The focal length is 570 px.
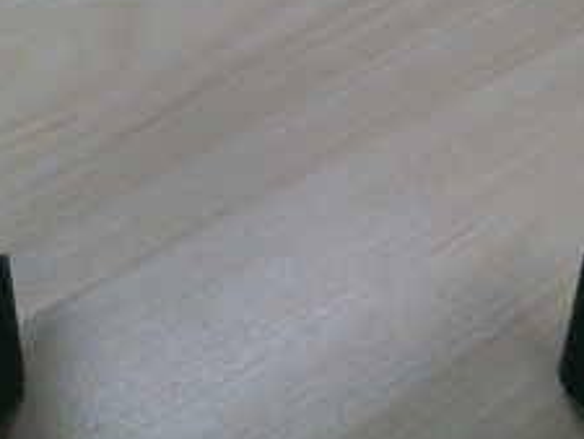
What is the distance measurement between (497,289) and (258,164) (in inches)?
2.48

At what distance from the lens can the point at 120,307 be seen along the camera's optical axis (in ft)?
0.40

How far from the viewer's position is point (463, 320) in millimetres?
128

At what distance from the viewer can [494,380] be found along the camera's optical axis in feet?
0.40

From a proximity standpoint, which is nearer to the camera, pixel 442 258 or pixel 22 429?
pixel 22 429

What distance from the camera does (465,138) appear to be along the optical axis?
0.15 meters

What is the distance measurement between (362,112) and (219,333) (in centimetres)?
7.1

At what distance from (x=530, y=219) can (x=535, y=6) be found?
0.244 ft

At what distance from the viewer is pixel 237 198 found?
13.7 cm

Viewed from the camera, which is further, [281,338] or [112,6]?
[112,6]

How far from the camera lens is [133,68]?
153 millimetres

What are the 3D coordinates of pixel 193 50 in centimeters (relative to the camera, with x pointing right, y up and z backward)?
(-2.8, 4.7, -15.8)

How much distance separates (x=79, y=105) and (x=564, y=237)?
126 mm

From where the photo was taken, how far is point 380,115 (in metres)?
0.15

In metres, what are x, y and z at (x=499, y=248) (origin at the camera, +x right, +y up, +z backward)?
(0.049, -0.007, -0.139)

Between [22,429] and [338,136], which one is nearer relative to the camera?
[22,429]

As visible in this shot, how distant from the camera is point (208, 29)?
16.2cm

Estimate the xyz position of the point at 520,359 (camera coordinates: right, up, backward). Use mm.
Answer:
(49, -30, -125)

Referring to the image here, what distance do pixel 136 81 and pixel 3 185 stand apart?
4.5 centimetres

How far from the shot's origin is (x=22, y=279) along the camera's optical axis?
124mm

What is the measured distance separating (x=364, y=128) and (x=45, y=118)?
8.3 centimetres
